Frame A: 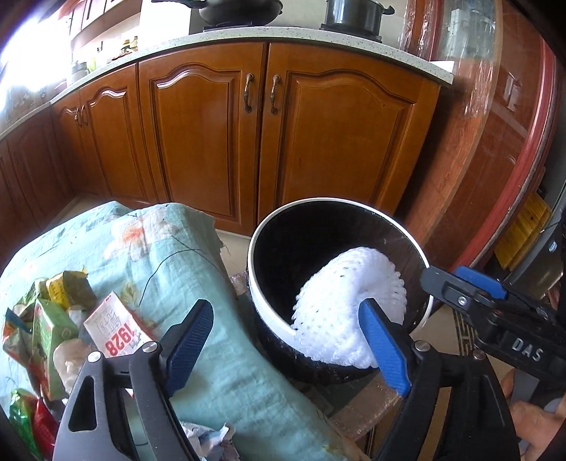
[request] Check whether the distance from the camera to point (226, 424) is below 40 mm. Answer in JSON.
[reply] {"estimate": false}
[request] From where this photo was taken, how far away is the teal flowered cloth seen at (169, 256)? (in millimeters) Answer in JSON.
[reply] {"estimate_mm": 218}
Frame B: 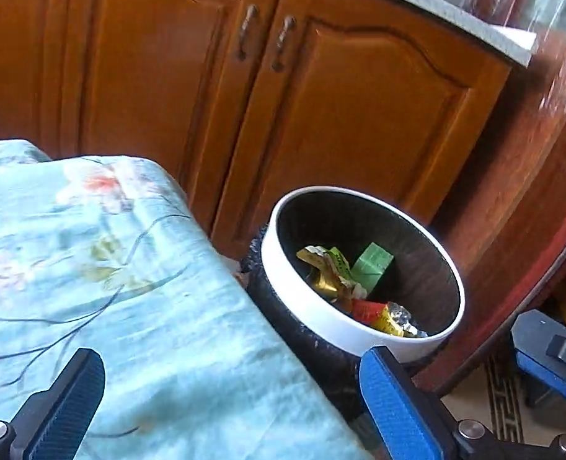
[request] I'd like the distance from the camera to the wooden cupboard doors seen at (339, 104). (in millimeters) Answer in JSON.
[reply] {"estimate_mm": 696}
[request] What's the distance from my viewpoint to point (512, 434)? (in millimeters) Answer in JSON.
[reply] {"estimate_mm": 836}
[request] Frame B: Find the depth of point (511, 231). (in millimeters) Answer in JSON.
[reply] {"estimate_mm": 606}
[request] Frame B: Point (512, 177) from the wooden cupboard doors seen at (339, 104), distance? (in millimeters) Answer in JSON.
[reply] {"estimate_mm": 359}
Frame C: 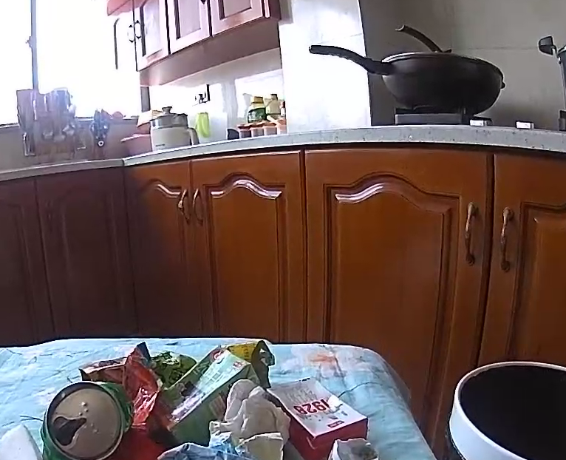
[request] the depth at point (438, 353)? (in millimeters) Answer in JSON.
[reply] {"estimate_mm": 859}
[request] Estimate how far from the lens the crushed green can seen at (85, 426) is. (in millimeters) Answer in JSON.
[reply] {"estimate_mm": 230}
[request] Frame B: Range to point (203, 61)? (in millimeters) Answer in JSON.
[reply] {"estimate_mm": 688}
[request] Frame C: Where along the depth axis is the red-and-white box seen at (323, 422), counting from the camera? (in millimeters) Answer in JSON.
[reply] {"estimate_mm": 308}
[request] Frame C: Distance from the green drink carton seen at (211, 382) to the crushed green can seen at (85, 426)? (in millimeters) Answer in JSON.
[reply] {"estimate_mm": 122}
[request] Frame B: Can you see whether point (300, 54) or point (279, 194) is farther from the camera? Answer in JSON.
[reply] {"estimate": "point (279, 194)"}
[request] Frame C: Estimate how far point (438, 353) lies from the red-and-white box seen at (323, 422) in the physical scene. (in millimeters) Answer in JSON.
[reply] {"estimate_mm": 629}
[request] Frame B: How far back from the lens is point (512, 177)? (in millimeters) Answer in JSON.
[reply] {"estimate_mm": 635}
